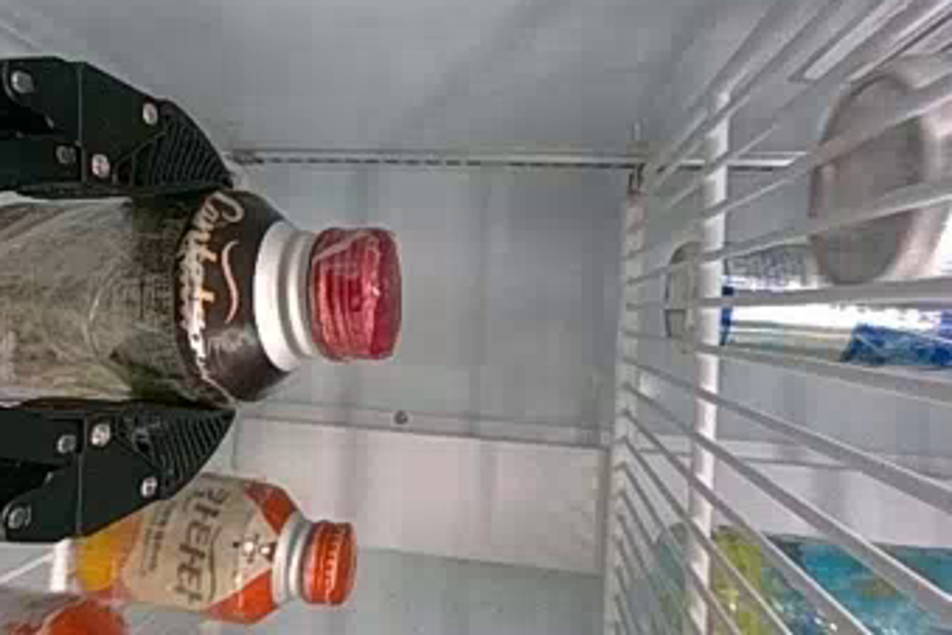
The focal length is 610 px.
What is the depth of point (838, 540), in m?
0.13
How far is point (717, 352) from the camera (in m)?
0.21
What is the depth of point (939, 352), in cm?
24.7
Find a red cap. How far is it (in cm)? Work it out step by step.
Pixel: (332, 552)
Edge pixels: (304, 563), (355, 563)
Size in the image = 355 - 304 = 51 px
Physical size ≈ 2.4 cm
Depth = focal length · physical size / size in the image = 610 · 2.4 / 51 = 28.7 cm
